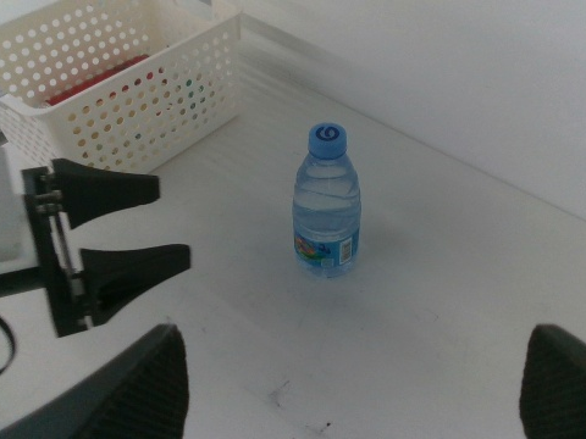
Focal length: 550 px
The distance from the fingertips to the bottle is 0.363 meters.
